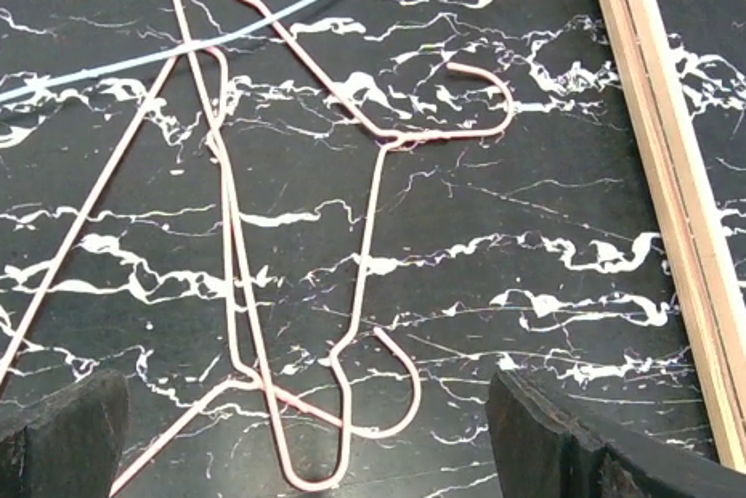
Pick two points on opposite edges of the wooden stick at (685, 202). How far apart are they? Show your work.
True size ≈ 3.6 cm
Edges: (657, 211), (711, 196)
Apparent size = sqrt((711 - 657)^2 + (211 - 196)^2) = 56 px
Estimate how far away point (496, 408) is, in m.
0.145
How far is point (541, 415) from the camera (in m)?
0.115
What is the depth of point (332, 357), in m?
0.362
